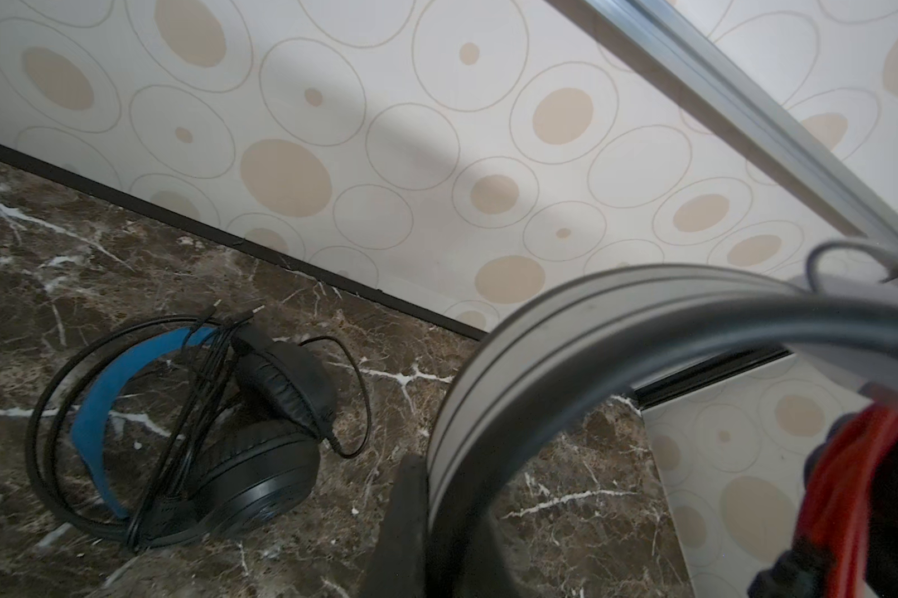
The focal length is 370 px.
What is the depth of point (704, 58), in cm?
29.9
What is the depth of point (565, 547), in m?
0.482
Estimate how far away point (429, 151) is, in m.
0.414
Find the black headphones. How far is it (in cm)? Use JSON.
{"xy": [220, 487], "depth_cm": 27.1}
